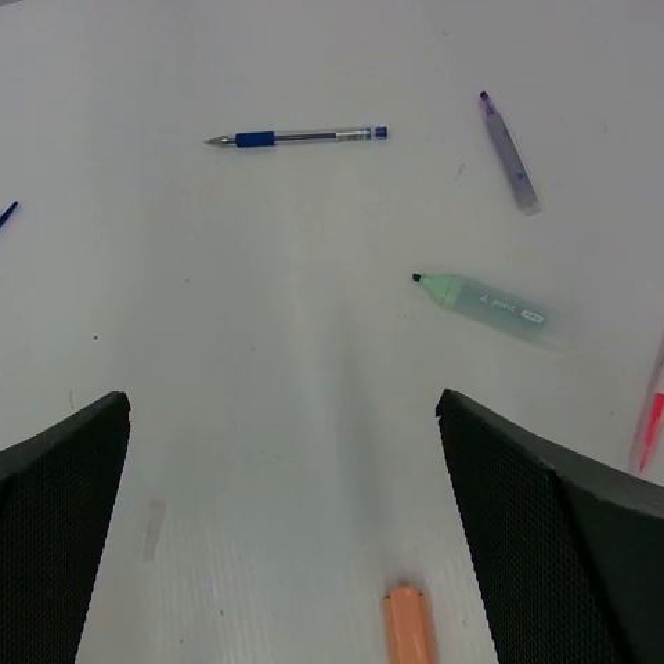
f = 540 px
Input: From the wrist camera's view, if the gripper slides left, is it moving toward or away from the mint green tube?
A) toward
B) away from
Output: B) away from
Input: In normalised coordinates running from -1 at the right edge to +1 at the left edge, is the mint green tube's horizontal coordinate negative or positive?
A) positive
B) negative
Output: B) negative
